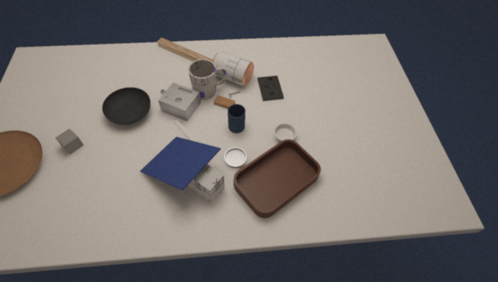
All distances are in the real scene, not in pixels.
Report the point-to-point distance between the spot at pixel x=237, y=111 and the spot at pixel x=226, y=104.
Roughly 60 millimeters.

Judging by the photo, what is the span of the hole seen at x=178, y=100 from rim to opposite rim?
Roughly 19 millimeters.

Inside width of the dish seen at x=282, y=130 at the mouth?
Roughly 55 millimeters.

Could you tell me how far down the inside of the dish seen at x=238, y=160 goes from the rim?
Roughly 8 millimeters.

